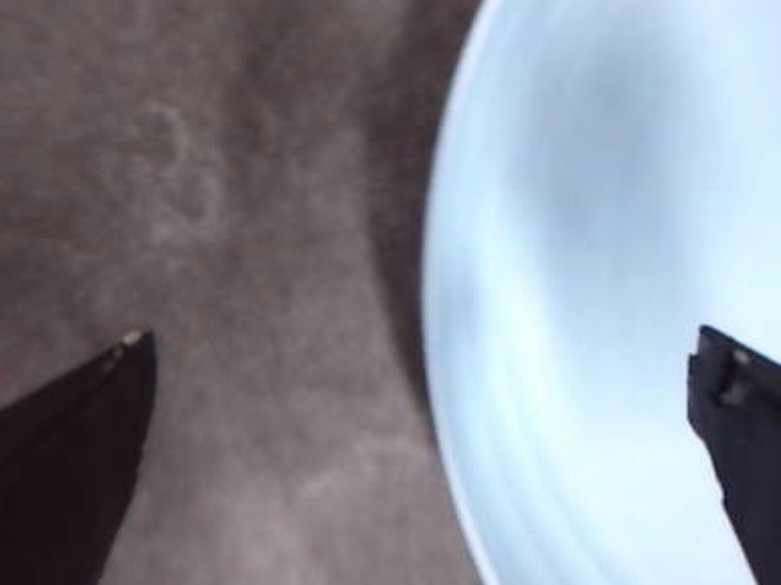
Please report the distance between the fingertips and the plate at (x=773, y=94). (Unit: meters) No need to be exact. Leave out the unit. 0.09
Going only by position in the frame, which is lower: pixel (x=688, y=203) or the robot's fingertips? the robot's fingertips
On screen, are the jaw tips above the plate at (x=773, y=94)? no
